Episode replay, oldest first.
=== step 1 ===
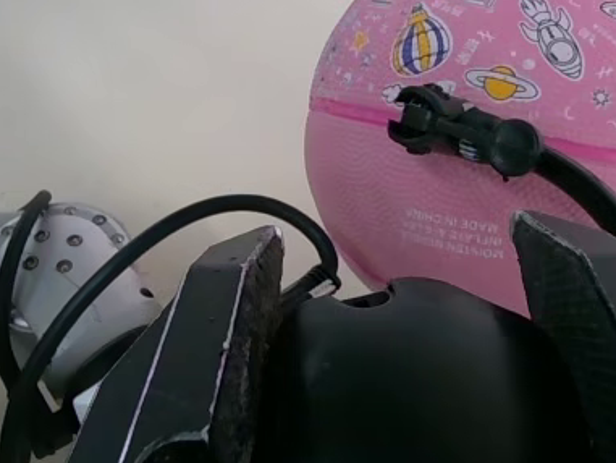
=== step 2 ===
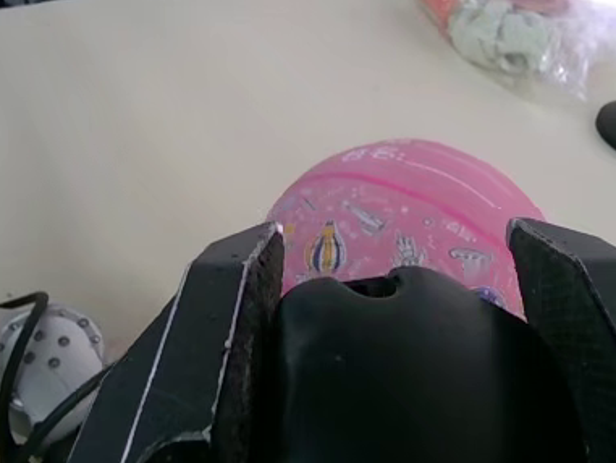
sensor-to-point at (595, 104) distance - 65.0 centimetres
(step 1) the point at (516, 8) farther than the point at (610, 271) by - 12.8 centimetres
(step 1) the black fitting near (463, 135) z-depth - 17.6 centimetres
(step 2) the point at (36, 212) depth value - 50.4 centimetres
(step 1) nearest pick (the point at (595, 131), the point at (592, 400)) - the point at (592, 400)
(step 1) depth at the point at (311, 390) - 7.2 centimetres
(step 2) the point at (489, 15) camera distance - 66.9 centimetres
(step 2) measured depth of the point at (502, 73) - 67.1 centimetres
